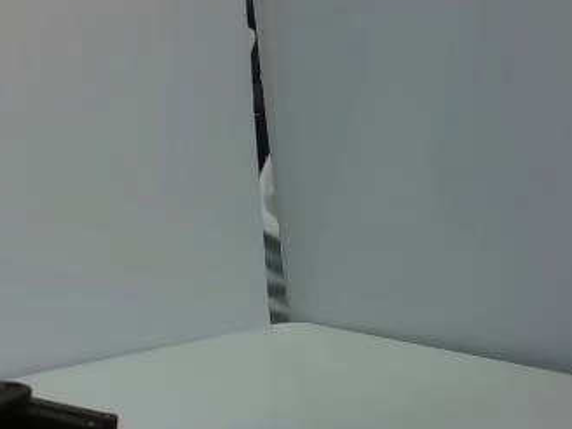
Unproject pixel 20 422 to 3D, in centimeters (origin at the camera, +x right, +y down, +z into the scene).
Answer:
(-9.6, 7.6, 37.6)

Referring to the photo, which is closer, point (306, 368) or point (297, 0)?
point (306, 368)

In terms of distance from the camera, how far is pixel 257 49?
1023 mm

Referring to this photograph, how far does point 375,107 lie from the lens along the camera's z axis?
897mm

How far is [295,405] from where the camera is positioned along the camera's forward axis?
2.396 ft

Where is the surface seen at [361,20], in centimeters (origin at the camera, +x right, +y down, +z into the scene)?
(6.3, -16.1, 89.7)

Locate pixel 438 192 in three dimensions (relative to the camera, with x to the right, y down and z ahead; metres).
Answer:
(0.121, -0.017, 0.848)

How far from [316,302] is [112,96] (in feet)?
0.893

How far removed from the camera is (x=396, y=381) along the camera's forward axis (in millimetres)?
776

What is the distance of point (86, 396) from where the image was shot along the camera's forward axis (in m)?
0.800

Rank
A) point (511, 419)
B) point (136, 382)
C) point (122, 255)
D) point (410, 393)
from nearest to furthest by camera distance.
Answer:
point (511, 419)
point (410, 393)
point (136, 382)
point (122, 255)

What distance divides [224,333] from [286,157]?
179 millimetres

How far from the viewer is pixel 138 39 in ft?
3.066

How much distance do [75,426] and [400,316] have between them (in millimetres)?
559

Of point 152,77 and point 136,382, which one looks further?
point 152,77

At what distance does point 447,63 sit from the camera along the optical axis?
82.2 cm

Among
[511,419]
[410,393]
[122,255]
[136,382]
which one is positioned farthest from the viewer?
[122,255]

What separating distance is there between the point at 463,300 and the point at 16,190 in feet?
1.248

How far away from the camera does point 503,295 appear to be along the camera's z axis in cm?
80.4

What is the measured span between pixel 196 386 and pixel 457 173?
10.25 inches

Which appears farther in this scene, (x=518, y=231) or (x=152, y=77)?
(x=152, y=77)

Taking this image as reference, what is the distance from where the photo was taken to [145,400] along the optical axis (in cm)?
77.3

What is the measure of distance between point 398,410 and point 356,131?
303 mm
